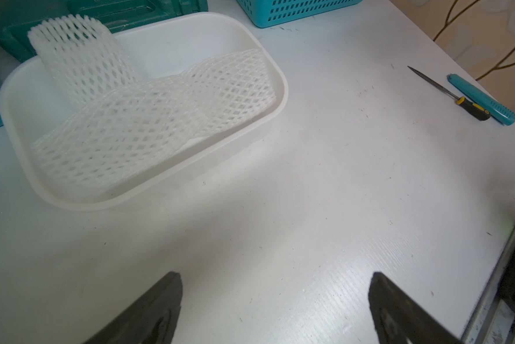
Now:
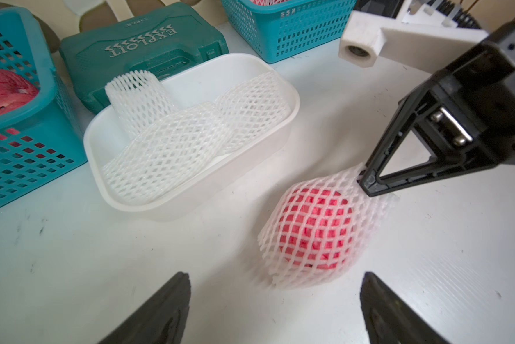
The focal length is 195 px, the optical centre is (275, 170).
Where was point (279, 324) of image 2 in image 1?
[246, 322]
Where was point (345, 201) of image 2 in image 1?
moved
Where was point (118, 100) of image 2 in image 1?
[51, 57]
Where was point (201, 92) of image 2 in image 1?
[170, 55]
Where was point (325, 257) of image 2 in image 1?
moved
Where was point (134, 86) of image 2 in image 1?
[76, 37]
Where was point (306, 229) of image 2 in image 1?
moved
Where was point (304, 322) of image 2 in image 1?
[270, 320]
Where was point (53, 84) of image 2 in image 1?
out of view
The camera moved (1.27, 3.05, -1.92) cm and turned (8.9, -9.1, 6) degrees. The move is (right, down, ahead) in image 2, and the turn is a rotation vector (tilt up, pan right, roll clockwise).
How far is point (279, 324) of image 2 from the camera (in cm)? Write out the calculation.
Match in image 1: (246, 322)
Lens distortion: small, but non-square pixels can throw off triangulation
Depth by eye ≈ 19.0 cm
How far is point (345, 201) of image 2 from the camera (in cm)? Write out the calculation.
Match in image 1: it moved, so can't triangulate
Depth by eye ≈ 17.8 cm
